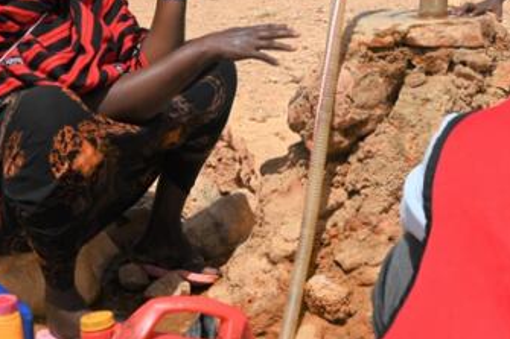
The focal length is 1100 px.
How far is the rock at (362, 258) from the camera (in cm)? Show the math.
Edges: (334, 253), (385, 255)
True size: about 13.7 cm
Size in pixels = sqrt((385 - 334)^2 + (255 - 253)^2) = 51 px
Distance = focal length * true size / size in pixels = 1100 * 13.7 / 51 = 295.5 cm
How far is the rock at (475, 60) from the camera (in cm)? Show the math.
Edges: (454, 50), (493, 66)
True size: about 11.4 cm
Size in pixels = sqrt((493 - 454)^2 + (66 - 50)^2) = 42 px
Distance = focal length * true size / size in pixels = 1100 * 11.4 / 42 = 298.6 cm
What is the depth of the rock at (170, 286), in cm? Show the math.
Edges: (144, 292), (191, 286)
True size: about 14.8 cm
Size in pixels = sqrt((191 - 144)^2 + (292 - 286)^2) = 47 px
Distance = focal length * true size / size in pixels = 1100 * 14.8 / 47 = 346.4 cm
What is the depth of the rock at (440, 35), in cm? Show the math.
Edges: (404, 38), (485, 38)
True size: about 22.0 cm
Size in pixels = 485 - 404 = 81 px
Distance = focal length * true size / size in pixels = 1100 * 22.0 / 81 = 298.8 cm
